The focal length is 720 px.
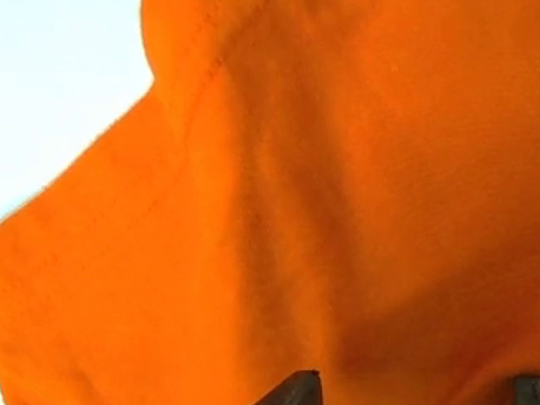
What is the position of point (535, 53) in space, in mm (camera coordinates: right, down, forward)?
(51, -29, 135)

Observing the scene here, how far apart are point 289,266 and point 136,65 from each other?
5.9 cm

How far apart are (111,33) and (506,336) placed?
111mm

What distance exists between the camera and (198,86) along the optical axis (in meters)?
0.162

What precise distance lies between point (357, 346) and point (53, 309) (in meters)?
0.082

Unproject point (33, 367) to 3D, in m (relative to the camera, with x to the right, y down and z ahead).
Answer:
(-0.059, 0.043, 0.196)

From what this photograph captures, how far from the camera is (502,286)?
0.139 m

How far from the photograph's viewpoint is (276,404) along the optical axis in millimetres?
120

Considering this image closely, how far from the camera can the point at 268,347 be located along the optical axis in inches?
6.34

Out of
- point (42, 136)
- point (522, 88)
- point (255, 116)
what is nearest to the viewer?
point (522, 88)

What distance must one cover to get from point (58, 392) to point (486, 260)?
0.116m

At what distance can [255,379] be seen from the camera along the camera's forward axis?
0.537ft

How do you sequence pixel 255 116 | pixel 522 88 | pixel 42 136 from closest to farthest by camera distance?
pixel 522 88, pixel 255 116, pixel 42 136

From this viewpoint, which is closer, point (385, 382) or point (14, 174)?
point (385, 382)

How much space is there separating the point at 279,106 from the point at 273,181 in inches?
0.61

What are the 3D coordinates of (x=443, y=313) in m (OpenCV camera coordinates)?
(0.036, 0.023, 0.144)

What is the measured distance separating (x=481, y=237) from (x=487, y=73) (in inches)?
1.27

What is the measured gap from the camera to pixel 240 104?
0.158 m

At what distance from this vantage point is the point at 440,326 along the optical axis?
145 millimetres

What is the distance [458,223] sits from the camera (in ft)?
0.461

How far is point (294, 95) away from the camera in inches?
6.11

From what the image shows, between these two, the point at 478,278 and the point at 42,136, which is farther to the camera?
the point at 42,136
